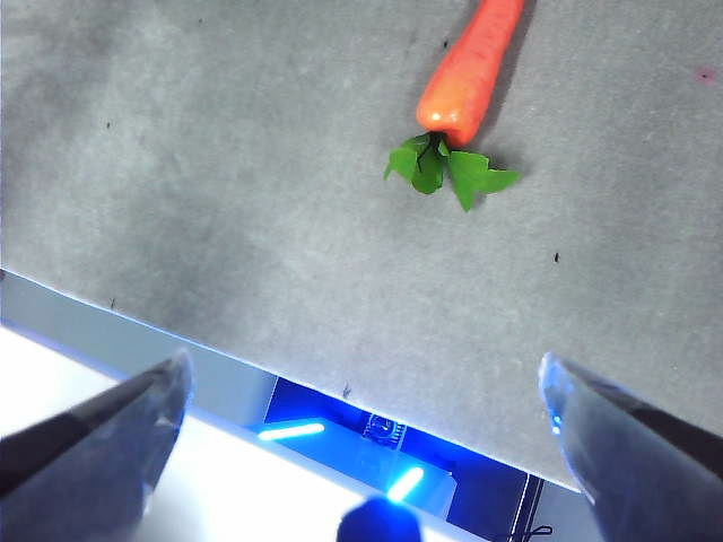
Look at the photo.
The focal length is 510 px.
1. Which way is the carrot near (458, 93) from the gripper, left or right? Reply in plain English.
I'm going with right.
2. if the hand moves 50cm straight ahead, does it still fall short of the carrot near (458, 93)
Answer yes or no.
No
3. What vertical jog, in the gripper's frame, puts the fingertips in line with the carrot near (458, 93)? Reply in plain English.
The gripper should go 6.0cm up.
